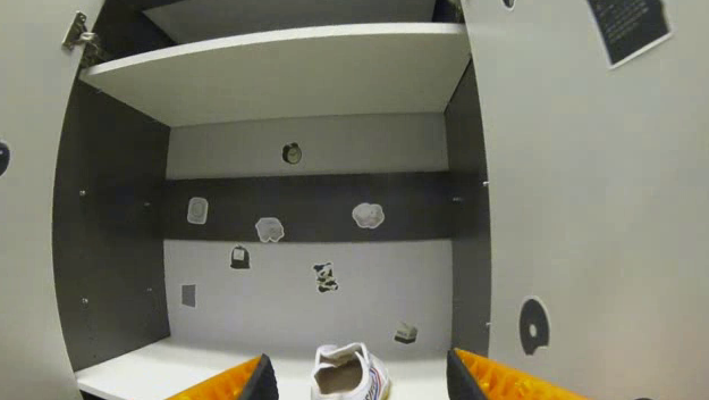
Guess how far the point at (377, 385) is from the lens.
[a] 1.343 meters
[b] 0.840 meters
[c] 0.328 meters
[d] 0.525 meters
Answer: [c] 0.328 meters
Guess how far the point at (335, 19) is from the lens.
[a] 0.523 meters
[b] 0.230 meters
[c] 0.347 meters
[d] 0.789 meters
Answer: [a] 0.523 meters
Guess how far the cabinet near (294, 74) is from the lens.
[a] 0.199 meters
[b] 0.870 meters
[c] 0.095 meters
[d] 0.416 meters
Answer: [d] 0.416 meters
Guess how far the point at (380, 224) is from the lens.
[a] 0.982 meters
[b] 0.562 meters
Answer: [b] 0.562 meters
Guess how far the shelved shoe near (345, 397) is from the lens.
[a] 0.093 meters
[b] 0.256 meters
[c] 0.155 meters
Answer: [b] 0.256 meters
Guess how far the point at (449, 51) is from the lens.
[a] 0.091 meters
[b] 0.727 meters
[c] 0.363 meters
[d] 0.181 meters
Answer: [c] 0.363 meters
